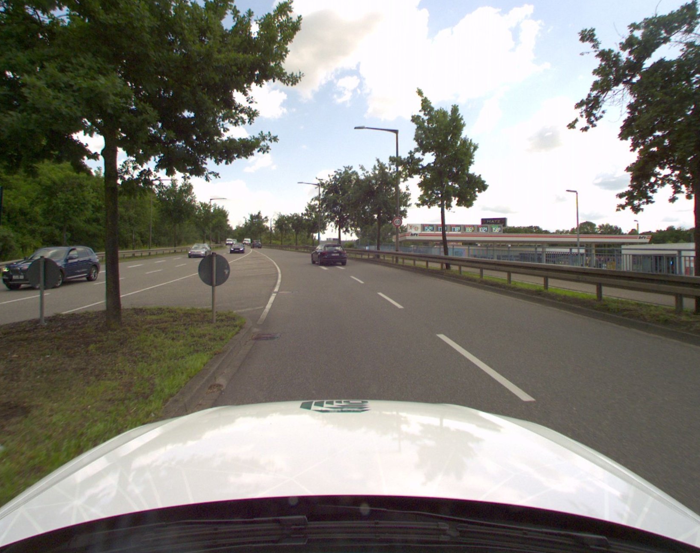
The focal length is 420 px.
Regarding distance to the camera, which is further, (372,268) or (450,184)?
(372,268)

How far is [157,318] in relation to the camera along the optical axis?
821 centimetres

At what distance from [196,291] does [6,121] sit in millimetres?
10592

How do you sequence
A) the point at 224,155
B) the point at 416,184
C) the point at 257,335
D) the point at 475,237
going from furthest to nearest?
1. the point at 475,237
2. the point at 416,184
3. the point at 224,155
4. the point at 257,335

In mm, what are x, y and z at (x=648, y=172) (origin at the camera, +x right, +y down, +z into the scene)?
(6480, -2256, 9253)

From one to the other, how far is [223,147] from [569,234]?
52648 mm

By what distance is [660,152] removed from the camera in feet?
28.1

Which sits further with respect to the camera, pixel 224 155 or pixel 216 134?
pixel 224 155

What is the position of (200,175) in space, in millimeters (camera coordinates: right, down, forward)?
(-2802, -1857, 7468)

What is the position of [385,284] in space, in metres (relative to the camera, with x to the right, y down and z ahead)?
(1.26, 0.27, 15.38)

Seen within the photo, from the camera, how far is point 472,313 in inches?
358

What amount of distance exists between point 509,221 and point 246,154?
166 ft

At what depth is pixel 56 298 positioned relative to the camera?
44.0ft

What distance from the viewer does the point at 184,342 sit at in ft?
20.6

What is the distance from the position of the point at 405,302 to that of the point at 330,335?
411cm

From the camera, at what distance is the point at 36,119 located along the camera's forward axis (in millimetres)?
4199

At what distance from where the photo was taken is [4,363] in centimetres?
543

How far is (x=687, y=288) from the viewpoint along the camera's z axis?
22.8 feet

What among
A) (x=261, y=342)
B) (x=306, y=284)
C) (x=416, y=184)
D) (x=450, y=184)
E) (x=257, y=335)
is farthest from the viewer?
(x=416, y=184)

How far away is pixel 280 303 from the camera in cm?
1114

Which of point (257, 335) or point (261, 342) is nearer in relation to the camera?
point (261, 342)

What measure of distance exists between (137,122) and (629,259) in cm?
1355

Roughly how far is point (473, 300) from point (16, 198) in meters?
42.4
